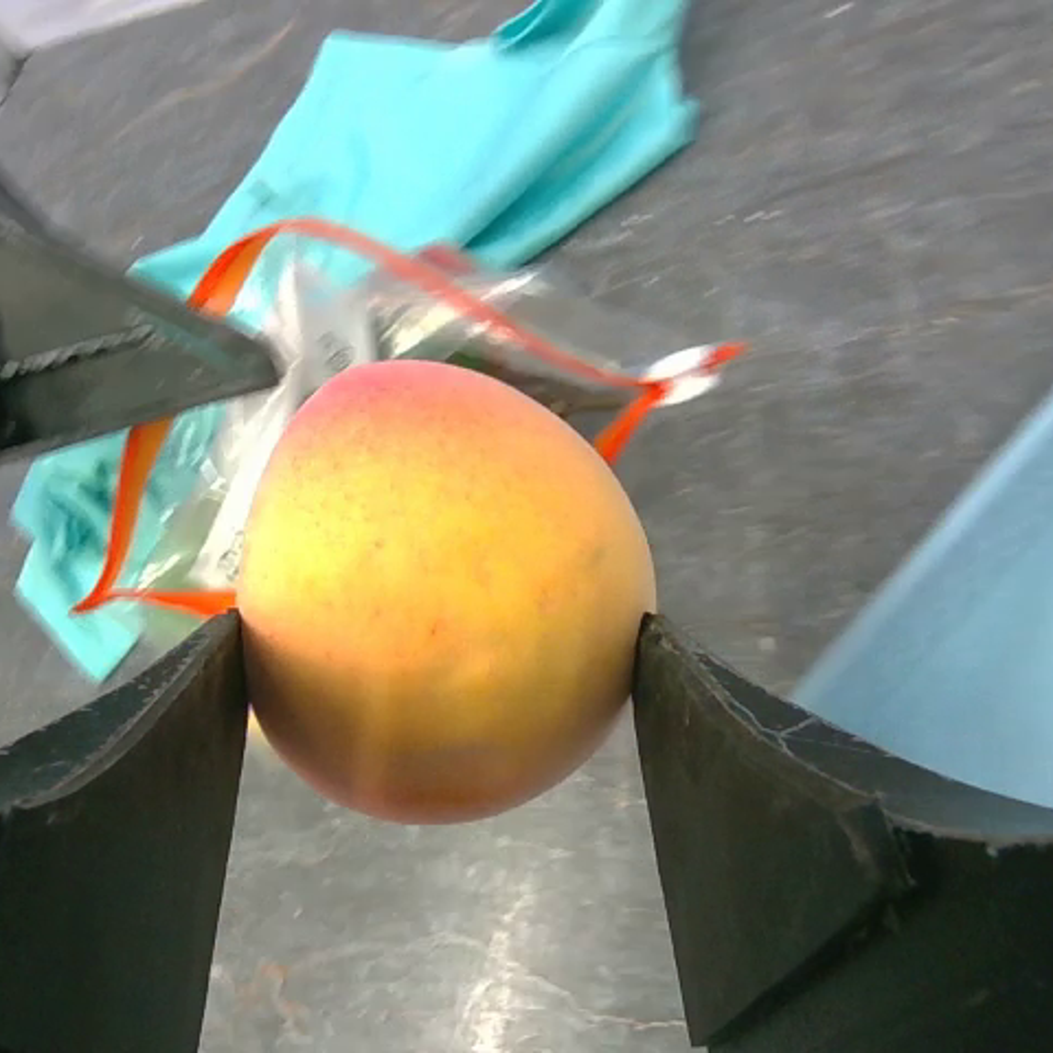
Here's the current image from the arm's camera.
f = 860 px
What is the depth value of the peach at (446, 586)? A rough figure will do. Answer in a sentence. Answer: Relative to the camera, the peach at (446, 586) sits at a depth of 13 centimeters.
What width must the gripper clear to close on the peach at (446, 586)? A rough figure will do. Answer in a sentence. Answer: The peach at (446, 586) is roughly 6 centimeters across.
